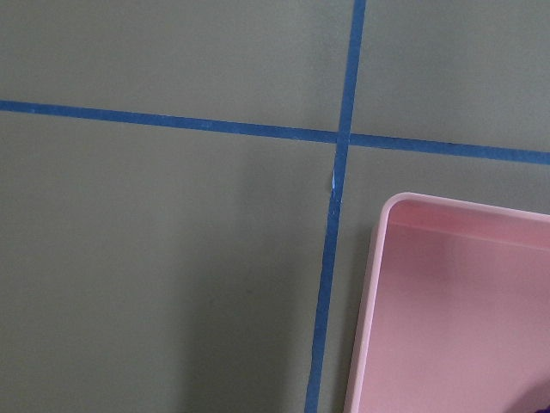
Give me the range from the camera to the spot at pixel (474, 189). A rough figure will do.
32cm from the camera.

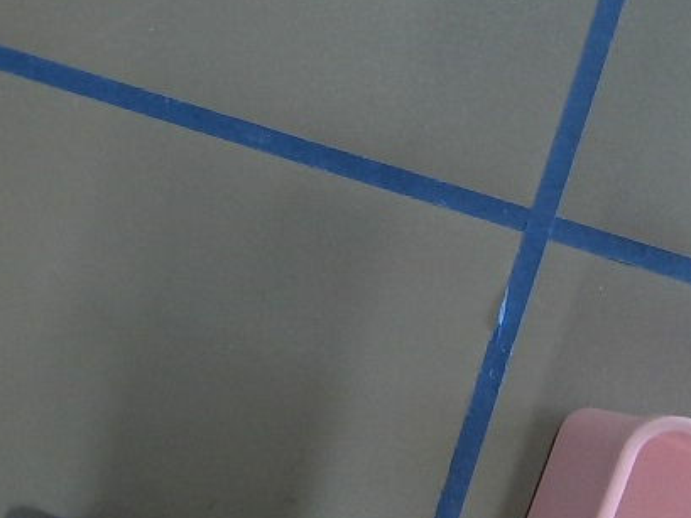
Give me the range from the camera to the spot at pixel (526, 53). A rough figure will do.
32cm from the camera.

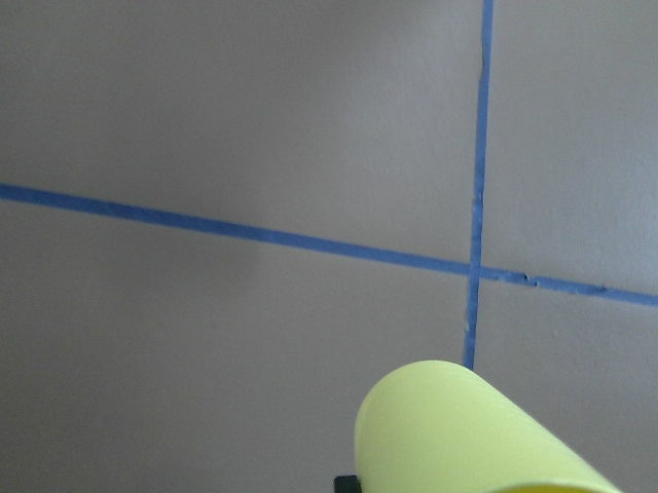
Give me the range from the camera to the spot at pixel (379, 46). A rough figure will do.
40cm from the camera.

